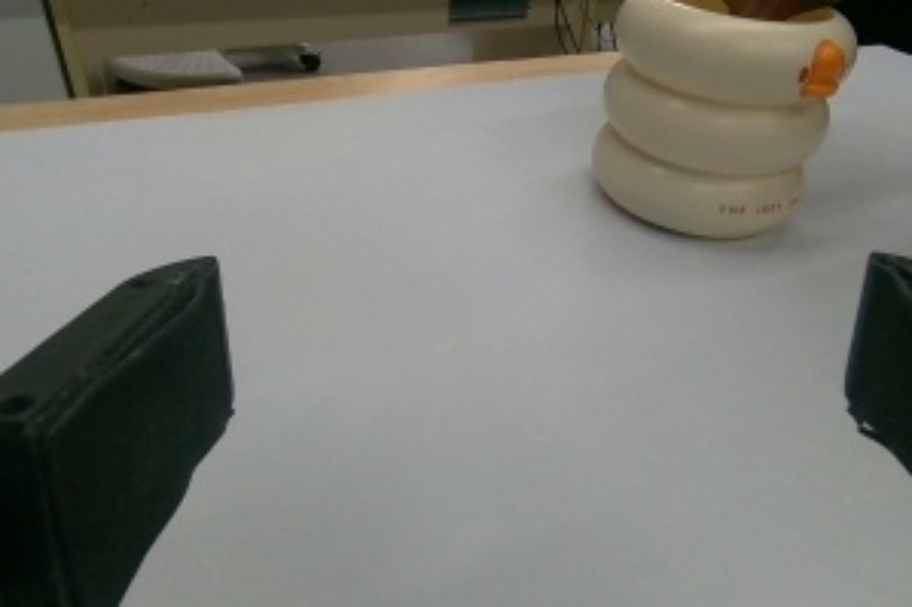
(1) What's the range from the camera to the cup?
A: 277 millimeters B: 177 millimeters C: 433 millimeters D: 113 millimeters
Solution: A
(2) will need to grip the cup, how wide is it
A: 98 millimeters B: 11 millimeters C: 48 millimeters D: 23 millimeters
Solution: A
